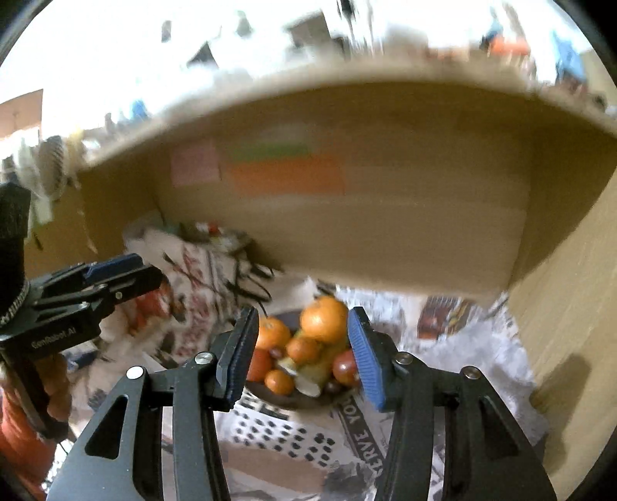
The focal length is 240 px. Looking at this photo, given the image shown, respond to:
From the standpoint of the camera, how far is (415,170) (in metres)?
0.304

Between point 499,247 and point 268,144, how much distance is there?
42.4 cm

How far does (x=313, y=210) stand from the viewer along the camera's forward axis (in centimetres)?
39.6

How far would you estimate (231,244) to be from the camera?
42.9 centimetres

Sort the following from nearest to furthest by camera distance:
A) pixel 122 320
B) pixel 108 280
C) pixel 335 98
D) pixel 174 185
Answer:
pixel 108 280
pixel 335 98
pixel 122 320
pixel 174 185

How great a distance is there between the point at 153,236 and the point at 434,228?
1.655 ft

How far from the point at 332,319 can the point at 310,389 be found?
0.302 ft

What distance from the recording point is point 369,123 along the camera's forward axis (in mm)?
298

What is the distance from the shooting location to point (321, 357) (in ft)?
0.922

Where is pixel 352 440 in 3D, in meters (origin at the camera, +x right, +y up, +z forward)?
(0.057, -0.209, 0.205)

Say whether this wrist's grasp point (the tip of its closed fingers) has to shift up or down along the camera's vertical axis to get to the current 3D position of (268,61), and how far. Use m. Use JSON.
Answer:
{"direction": "up", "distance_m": 0.168}

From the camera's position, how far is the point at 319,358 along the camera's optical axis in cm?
28.0

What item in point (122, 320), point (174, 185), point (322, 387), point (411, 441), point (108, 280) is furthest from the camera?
point (174, 185)

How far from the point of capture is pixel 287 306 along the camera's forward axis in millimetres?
421

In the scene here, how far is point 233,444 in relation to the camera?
0.203m

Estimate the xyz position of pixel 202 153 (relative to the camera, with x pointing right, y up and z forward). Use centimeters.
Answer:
(-20.0, 20.5, 42.1)

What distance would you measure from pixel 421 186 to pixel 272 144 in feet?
0.810

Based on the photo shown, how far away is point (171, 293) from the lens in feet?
1.364

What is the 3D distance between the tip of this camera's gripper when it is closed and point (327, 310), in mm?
167

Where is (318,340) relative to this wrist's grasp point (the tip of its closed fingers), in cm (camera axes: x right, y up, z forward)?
(2.0, -7.1, 15.7)

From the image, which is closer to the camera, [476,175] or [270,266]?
[476,175]

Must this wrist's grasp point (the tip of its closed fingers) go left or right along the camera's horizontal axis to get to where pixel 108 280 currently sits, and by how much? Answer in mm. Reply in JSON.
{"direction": "left", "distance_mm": 129}

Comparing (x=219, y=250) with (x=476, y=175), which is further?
(x=219, y=250)

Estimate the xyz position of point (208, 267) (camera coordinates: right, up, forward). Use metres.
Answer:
(-0.156, -0.020, 0.378)

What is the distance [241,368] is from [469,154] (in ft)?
1.209

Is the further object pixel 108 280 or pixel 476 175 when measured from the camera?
pixel 476 175

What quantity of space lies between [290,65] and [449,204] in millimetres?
299
